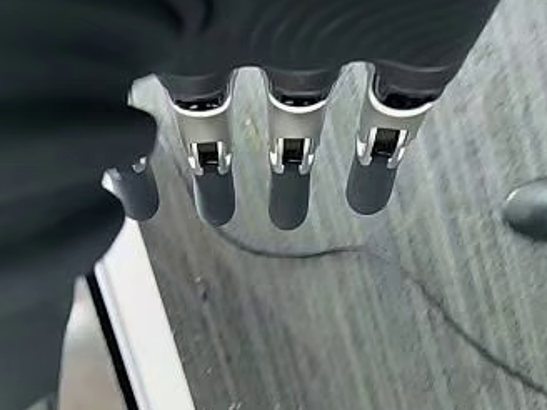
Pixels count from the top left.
Looking at this photo, what's the depth of the surface at (542, 132)? I need it in cm. Tell me briefly. Answer: Roughly 63.7 centimetres from the viewpoint.
The surface at (476, 387) or the surface at (119, 117), farther from camera? Tell me briefly. Answer: Probably the surface at (476, 387).
distance from the surface at (502, 12) to the surface at (466, 129)? I need it in cm. Tell me briefly. Answer: Around 12.8 centimetres.
In the actual world, the surface at (267, 64) is how far from the surface at (466, 34)? I need it in cm. Tell me briefly. Answer: 3.3 centimetres
Estimate how far the surface at (542, 132) lies from the surface at (476, 387) in the physical scene. I need it in cm. Tell me briefly. Answer: I'd say 32.9 centimetres.
Quick one: depth of the surface at (502, 12)? I need it in cm. Tell me briefly. Answer: Roughly 64.8 centimetres from the viewpoint.
Depth of the surface at (466, 34) from the viewer? I need it in cm. Tell me briefly. Answer: Close to 9.4 centimetres.
The surface at (267, 64): less than 20 centimetres from camera? Write 1 for yes and 0 for no. Answer: 1
